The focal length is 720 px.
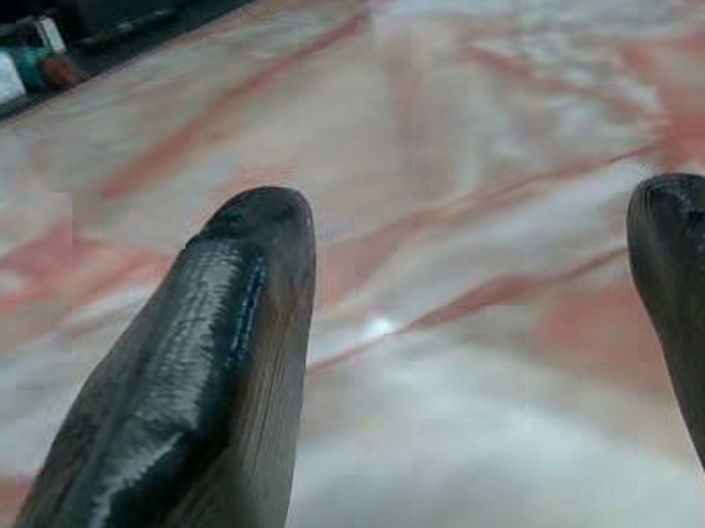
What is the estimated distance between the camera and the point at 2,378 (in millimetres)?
211

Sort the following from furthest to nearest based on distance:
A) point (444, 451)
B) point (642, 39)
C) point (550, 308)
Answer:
point (642, 39), point (550, 308), point (444, 451)

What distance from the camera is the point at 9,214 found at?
1.054ft

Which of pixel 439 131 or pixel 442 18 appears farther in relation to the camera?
pixel 442 18

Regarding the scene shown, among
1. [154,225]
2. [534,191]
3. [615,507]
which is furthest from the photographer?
[154,225]

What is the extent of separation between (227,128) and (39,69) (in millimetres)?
841

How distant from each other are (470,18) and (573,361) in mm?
300

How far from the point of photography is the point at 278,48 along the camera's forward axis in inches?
17.76

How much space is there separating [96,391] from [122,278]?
0.195 m

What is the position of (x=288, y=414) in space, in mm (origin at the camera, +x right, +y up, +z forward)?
(-7, -17, 80)

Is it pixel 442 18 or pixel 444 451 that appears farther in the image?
pixel 442 18

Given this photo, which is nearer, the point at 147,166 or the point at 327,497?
the point at 327,497

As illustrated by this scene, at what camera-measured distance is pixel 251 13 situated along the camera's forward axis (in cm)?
55.1

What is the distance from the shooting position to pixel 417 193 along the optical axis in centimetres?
25.0

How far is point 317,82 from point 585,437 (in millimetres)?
277

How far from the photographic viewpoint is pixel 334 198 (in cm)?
26.2

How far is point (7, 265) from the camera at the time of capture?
27.8 cm

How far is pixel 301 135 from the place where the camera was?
1.052 ft

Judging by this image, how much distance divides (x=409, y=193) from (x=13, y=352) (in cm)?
13.4

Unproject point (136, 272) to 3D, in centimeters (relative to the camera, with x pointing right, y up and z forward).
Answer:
(-7.2, -0.3, 24.9)

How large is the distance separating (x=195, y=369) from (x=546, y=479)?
0.319 feet

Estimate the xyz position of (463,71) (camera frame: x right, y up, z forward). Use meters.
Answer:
(0.053, 0.092, 0.342)

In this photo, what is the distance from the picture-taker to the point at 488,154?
0.861 feet
